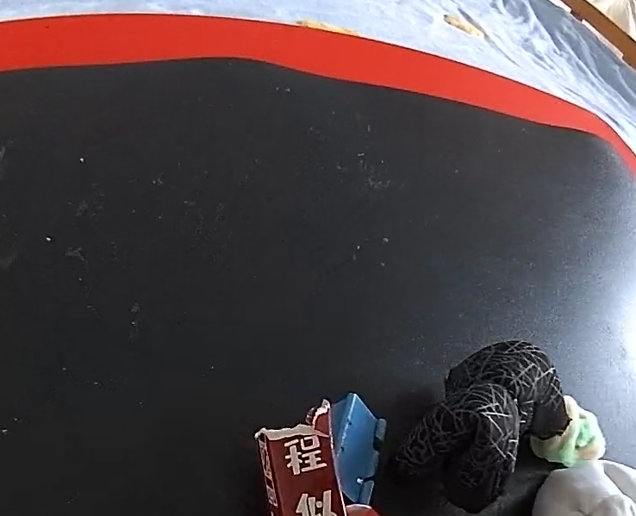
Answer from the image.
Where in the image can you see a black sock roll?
column 485, row 422

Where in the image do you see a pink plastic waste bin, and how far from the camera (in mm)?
I'd need a view that shows the pink plastic waste bin, and this one doesn't.

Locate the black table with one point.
column 29, row 318

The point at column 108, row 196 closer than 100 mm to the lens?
no

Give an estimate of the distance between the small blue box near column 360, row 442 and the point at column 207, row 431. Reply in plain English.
49 mm or so.

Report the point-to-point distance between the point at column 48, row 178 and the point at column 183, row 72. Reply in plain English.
It comes to 116 mm.

